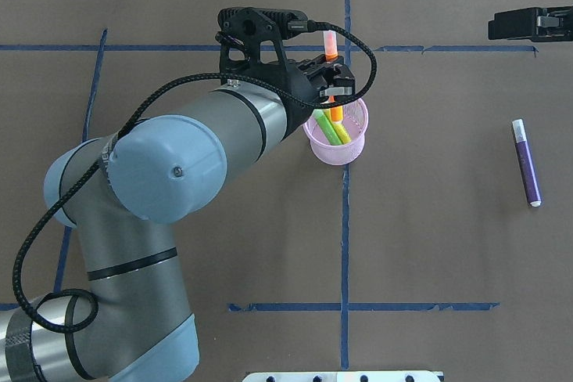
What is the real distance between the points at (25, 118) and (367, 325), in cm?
61.1
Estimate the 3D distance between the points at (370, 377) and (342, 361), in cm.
4.3
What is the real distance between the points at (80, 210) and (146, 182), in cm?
10.6
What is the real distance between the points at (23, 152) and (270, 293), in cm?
43.6
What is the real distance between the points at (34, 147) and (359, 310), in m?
0.546
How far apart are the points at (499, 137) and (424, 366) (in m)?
0.349
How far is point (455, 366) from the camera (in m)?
0.730
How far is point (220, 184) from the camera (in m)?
0.424
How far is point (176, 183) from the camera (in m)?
0.387
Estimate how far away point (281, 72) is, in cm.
50.9
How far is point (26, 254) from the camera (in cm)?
76.0
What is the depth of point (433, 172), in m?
0.825
